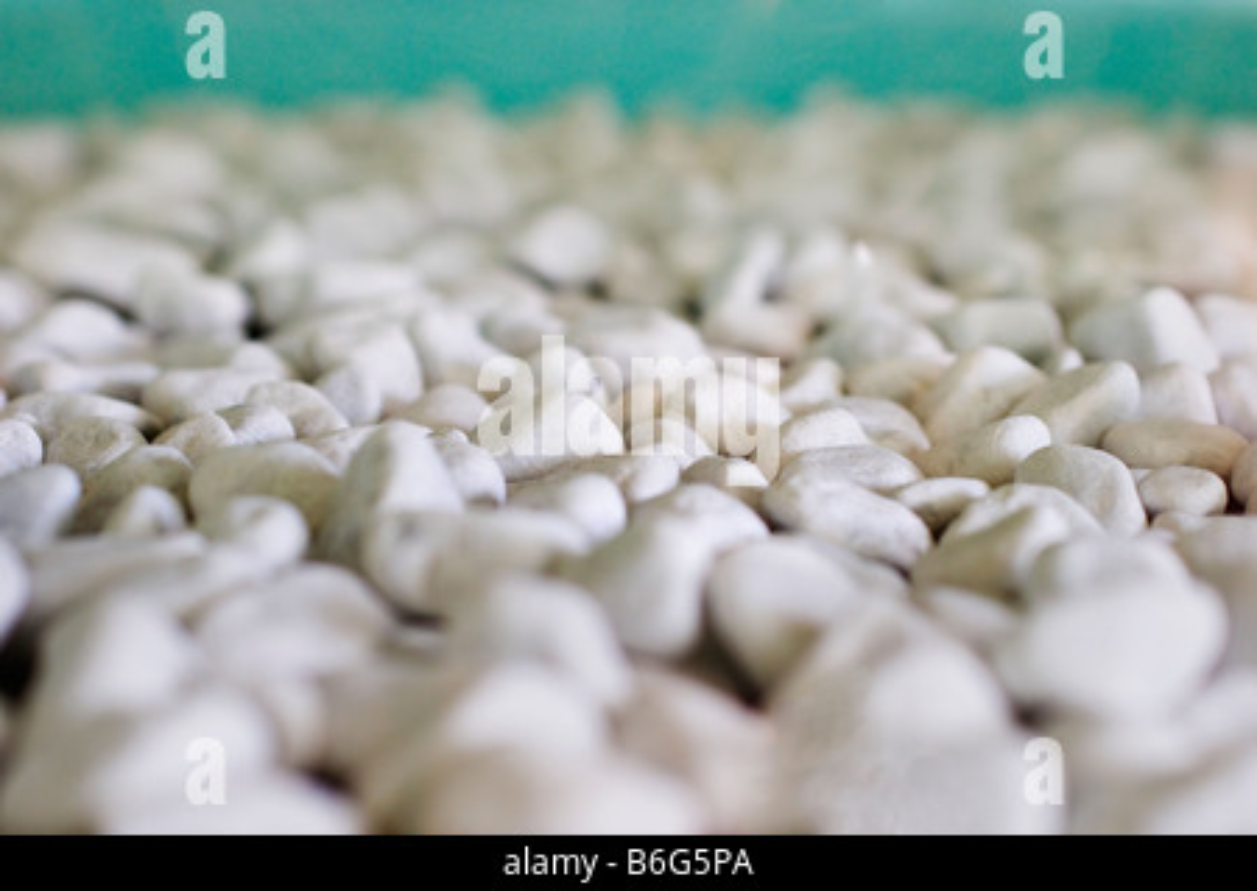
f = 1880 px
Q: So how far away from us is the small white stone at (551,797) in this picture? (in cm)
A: The small white stone at (551,797) sits about 20.7 cm away.
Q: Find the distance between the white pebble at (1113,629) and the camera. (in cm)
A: Depth: 22.2 cm.
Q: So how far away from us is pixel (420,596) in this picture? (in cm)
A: That's 24.8 cm.
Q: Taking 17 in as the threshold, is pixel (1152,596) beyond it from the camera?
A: No
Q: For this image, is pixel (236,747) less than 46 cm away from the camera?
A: Yes
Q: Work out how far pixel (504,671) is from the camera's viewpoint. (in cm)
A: That's 21.6 cm.
